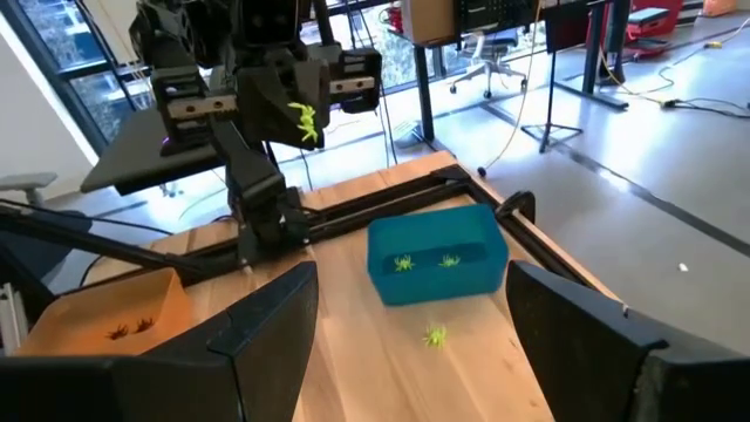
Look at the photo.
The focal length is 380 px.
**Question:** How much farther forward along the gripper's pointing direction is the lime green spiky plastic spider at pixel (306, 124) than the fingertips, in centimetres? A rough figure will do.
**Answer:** 18 cm

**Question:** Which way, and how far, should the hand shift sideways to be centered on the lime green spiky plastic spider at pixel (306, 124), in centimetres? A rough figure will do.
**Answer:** left 6 cm

